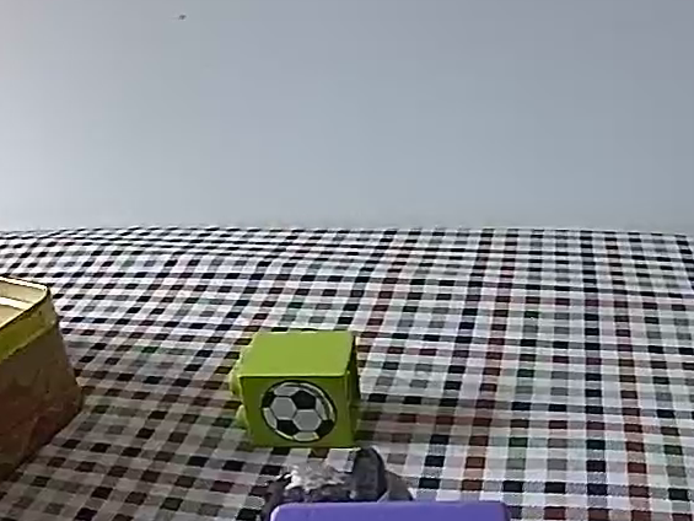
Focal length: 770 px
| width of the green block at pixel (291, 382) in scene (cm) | 4.7 |
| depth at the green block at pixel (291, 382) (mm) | 272 |
